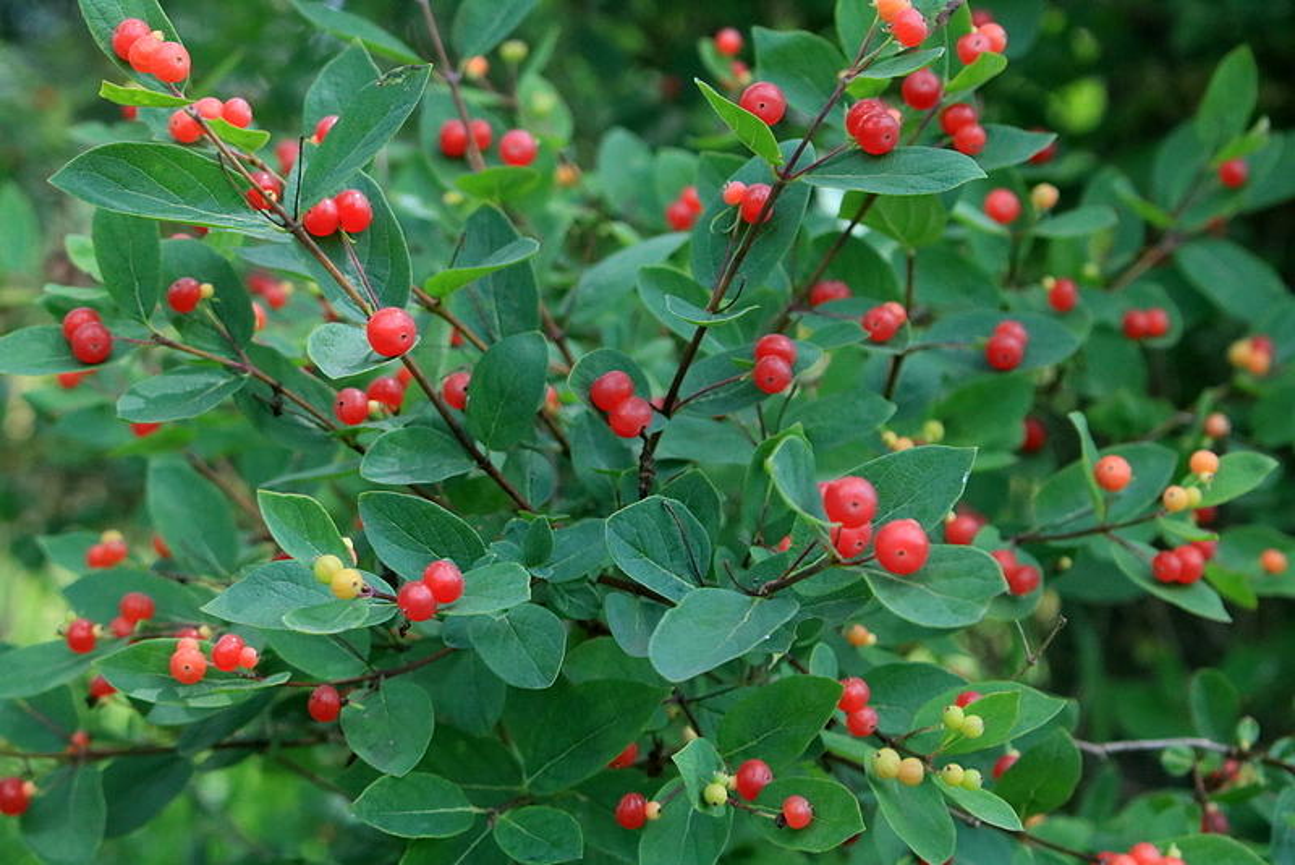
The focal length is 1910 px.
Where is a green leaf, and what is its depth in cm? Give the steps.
Position in the image: (157, 185)
Endpoints: (63, 166), (267, 224)
Size in pixels = √((267 - 63)² + (224 - 166)²) = 212 px
Real size ≈ 3.7 cm
Depth = focal length · real size / size in pixels = 1910 · 3.7 / 212 = 33.3 cm
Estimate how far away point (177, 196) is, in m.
0.34
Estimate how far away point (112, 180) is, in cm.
33.0
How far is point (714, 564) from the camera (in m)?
0.35
